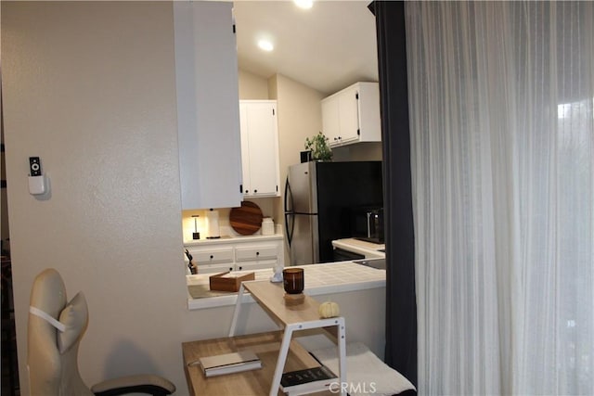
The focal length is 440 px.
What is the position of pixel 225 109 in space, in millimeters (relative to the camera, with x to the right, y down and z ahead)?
(-356, -437, 2201)

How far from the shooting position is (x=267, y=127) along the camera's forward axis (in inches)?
195

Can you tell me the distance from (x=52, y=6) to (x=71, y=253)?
1097 millimetres

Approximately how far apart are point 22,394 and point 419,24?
2486 mm

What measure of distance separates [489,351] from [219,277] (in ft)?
4.24

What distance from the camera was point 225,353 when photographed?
1.94 m

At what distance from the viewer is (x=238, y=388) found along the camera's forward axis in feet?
5.30

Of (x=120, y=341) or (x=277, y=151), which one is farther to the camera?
(x=277, y=151)

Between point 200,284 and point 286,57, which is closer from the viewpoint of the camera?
point 200,284

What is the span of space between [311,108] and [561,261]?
12.5ft

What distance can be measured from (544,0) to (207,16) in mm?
1465

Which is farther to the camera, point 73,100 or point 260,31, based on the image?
point 260,31

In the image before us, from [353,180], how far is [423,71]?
2.00m

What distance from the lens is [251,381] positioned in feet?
5.46

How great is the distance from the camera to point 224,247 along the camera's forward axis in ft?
15.6

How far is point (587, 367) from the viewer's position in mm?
1477

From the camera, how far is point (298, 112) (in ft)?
16.4

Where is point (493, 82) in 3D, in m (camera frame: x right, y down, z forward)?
(0.78, -0.46, 1.76)

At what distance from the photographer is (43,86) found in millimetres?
1960

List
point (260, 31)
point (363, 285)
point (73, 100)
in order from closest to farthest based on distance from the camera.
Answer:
point (73, 100)
point (363, 285)
point (260, 31)

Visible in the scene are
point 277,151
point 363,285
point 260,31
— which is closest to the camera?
point 363,285

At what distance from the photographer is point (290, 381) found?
1.55 m

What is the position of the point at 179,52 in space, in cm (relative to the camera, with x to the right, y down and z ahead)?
(-57, -70, 214)
